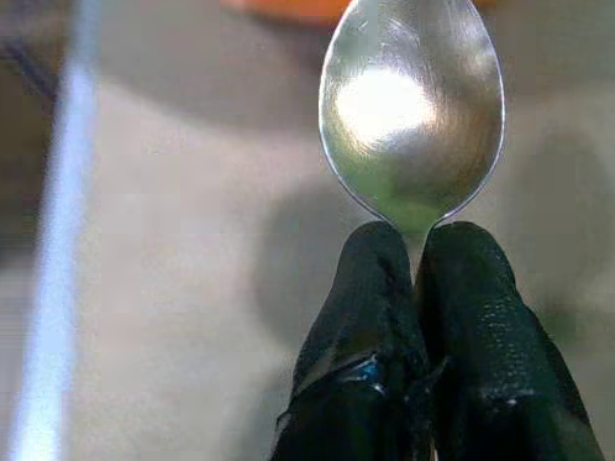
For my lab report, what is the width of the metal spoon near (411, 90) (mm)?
46 millimetres
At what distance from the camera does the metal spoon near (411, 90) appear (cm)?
10.9 centimetres
